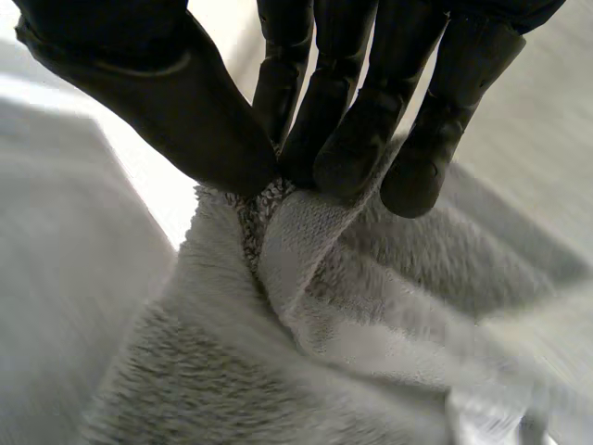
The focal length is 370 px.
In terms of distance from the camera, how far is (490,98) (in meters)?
0.549

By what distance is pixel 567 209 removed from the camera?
1.593 ft

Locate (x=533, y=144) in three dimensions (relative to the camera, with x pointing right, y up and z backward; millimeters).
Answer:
(340, 107, -513)

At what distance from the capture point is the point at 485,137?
552 millimetres

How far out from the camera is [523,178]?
0.519 metres

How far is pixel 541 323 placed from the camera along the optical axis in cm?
49.7

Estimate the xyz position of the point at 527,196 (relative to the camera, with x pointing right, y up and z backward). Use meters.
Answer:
(0.333, 0.033, -0.515)

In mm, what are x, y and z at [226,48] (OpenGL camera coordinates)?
(-159, 408, -869)

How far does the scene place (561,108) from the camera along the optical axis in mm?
494

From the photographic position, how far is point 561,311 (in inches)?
19.09

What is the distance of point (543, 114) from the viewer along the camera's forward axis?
50.7cm

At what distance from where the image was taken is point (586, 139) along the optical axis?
0.477 metres
